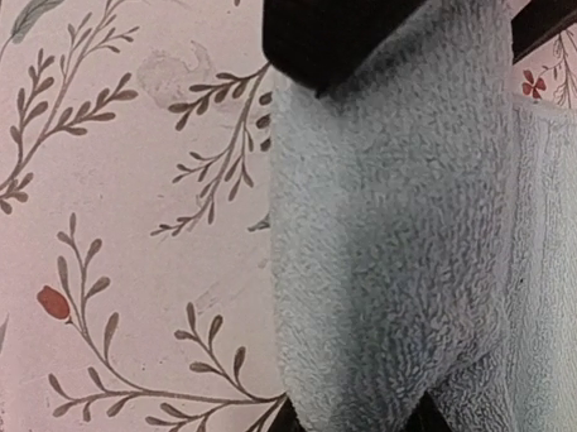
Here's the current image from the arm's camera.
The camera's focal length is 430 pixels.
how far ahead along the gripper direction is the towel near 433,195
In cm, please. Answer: 1.6 centimeters.
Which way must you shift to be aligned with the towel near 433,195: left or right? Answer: Right.
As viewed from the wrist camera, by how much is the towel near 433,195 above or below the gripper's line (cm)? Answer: Up 4.9 centimeters.
